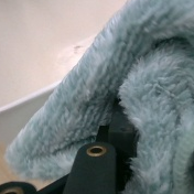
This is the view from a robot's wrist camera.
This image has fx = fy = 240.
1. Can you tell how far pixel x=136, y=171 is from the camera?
8 centimeters
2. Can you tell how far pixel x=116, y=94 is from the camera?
8 centimeters
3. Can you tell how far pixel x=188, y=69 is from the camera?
7 centimeters
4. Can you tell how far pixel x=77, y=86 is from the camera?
8 centimeters
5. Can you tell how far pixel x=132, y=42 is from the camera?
7 centimeters
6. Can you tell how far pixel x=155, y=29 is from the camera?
7 centimeters
